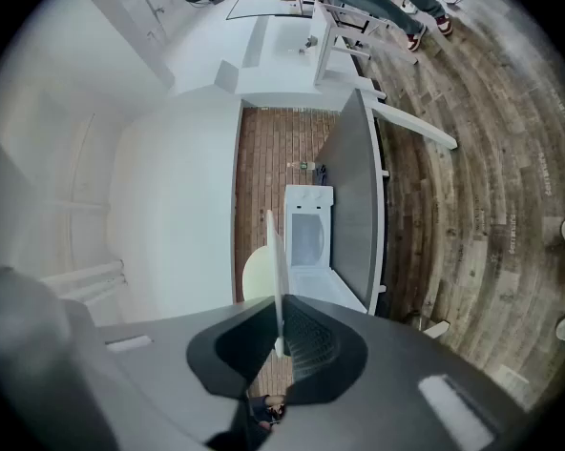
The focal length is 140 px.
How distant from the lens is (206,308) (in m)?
1.124

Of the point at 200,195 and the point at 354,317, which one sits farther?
the point at 200,195

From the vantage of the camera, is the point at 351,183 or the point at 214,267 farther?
the point at 214,267

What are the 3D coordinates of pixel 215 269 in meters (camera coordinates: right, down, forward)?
(-0.564, 0.367, 1.116)

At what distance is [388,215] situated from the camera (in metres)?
1.236

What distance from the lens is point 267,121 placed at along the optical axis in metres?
1.230

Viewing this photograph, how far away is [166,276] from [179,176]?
37.14 inches

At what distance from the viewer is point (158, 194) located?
3.603 ft

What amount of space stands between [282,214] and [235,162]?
0.606 metres

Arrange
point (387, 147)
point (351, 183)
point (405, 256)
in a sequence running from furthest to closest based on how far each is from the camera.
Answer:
point (387, 147), point (405, 256), point (351, 183)

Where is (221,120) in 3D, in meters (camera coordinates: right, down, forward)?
(-0.550, -0.953, 1.086)

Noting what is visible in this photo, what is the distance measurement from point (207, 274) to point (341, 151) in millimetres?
1307

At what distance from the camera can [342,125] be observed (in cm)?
60.2

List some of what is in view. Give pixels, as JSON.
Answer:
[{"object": "plate", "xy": [275, 270]}]

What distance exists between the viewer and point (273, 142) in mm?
1235

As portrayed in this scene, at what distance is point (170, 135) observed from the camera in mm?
1084

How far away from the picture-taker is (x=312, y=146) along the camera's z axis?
48.77 inches

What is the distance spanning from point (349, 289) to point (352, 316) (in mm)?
553
